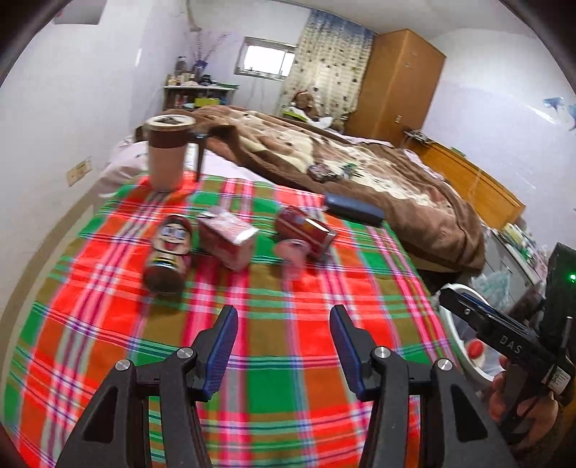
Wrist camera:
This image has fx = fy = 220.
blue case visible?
yes

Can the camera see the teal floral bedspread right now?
no

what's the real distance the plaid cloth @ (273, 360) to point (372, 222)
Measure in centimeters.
Around 36.6 centimetres, point to point.

